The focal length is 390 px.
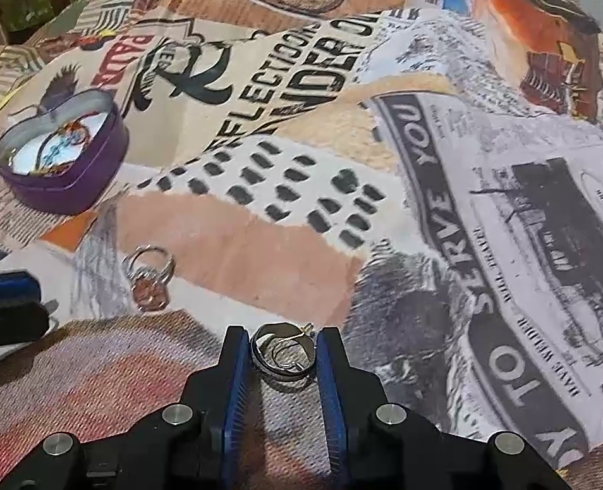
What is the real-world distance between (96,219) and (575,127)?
0.343 metres

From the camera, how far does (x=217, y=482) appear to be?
0.208ft

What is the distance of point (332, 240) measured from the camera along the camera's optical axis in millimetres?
157

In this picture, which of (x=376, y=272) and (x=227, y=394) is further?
(x=376, y=272)

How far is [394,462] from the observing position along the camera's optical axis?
7.0cm

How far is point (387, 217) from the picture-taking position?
0.541 ft

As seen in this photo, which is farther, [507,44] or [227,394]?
[507,44]

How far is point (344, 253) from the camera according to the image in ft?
0.501

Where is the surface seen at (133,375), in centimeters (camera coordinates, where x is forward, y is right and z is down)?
(12.1, -5.7, 4.5)

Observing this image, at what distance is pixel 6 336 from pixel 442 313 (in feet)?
0.531

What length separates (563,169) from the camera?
0.216 meters

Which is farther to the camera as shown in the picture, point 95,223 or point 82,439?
point 95,223

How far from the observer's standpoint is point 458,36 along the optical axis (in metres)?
0.326

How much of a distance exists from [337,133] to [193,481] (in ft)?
0.551

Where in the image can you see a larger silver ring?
(283, 351)

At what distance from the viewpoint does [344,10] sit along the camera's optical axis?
49.6cm

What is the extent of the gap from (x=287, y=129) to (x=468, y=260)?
10.9 cm

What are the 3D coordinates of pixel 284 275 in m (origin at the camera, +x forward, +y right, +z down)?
(0.147, -0.007, 0.012)
